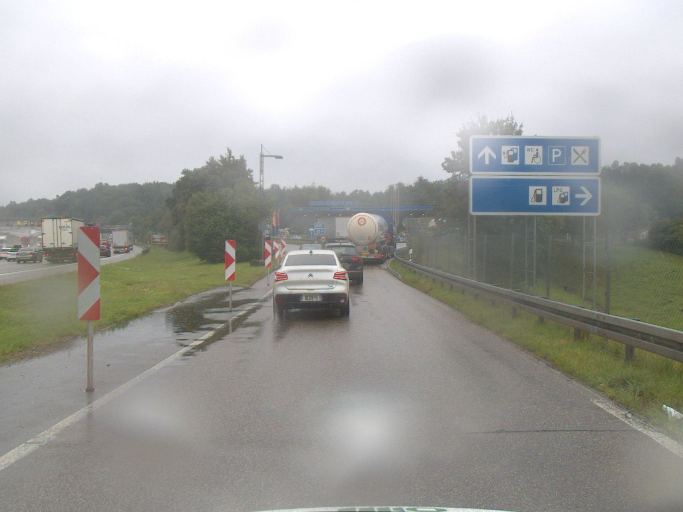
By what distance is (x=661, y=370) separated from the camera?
846 cm

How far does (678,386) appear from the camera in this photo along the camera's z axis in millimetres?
7450

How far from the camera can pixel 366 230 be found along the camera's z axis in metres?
45.3

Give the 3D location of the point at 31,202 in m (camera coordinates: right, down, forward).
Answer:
(-3.31, -0.55, 7.45)

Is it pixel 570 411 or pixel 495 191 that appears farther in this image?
pixel 495 191

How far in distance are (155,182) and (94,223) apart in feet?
2.60

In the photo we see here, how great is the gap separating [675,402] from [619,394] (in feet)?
2.10

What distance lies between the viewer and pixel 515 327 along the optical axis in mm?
13002

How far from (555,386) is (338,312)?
7.69 meters

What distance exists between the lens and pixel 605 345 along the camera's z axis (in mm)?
10350

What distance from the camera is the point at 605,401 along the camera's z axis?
698 cm

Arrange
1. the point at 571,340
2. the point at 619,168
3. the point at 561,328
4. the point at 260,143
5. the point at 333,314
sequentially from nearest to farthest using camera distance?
1. the point at 571,340
2. the point at 561,328
3. the point at 333,314
4. the point at 260,143
5. the point at 619,168

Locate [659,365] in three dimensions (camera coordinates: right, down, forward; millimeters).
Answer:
(4032, 1321, 8653)

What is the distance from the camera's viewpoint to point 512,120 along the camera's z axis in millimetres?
43691

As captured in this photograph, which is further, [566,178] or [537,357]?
[566,178]

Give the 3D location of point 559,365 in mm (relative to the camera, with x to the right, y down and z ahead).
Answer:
(3014, 1447, 9455)

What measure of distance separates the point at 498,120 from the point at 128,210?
131 feet

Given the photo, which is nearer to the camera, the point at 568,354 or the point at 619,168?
the point at 568,354

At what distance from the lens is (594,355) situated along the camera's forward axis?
383 inches

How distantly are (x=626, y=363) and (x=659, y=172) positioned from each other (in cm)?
1594

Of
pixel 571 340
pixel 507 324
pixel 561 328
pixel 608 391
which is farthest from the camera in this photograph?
pixel 507 324

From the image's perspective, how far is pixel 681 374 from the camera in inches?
322

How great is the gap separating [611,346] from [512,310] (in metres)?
5.27
